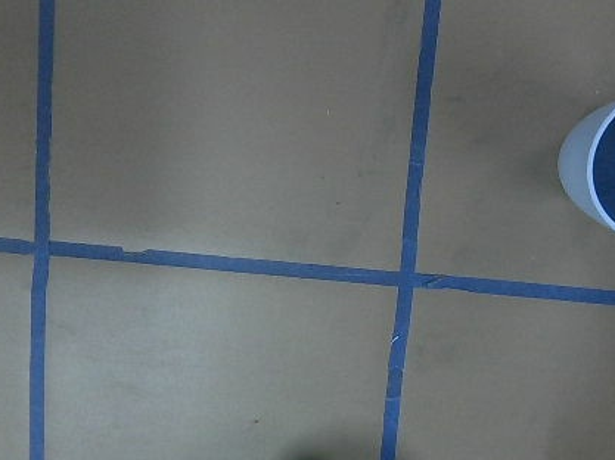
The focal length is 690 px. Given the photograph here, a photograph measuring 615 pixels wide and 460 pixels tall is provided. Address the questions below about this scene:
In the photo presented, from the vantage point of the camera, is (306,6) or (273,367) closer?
(306,6)

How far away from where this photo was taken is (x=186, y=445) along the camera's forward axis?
1.578ft

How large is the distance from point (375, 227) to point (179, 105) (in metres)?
0.149

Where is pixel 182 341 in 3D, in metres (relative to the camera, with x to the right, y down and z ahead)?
(-0.085, 0.076, 0.472)

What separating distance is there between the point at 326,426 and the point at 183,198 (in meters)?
0.183

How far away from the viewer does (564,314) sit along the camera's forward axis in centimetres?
44.3

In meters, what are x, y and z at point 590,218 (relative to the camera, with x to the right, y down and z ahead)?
(0.184, -0.007, 0.434)

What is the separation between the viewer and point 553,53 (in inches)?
16.69

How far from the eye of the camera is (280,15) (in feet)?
1.438

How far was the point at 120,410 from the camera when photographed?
1.582 ft

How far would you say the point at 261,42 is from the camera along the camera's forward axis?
44.2 cm

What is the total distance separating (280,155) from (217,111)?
4.9 cm

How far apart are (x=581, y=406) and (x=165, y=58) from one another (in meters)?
0.358

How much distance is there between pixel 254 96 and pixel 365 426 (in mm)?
233

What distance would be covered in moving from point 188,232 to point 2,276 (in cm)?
13.1

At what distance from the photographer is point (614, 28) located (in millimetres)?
418

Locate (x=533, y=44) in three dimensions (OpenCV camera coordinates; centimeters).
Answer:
(14.1, -11.6, 42.4)

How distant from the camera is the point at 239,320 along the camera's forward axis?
0.466 m

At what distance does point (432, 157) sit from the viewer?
0.439m

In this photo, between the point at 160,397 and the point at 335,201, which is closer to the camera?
the point at 335,201

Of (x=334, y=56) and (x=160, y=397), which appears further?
(x=160, y=397)
